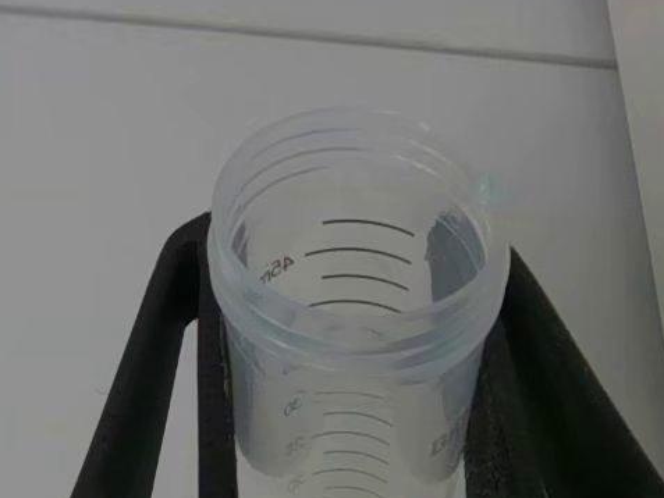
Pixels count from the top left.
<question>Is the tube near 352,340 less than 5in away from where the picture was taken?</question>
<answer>yes</answer>
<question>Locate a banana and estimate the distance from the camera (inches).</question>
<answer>No banana in view, so I can't say.</answer>
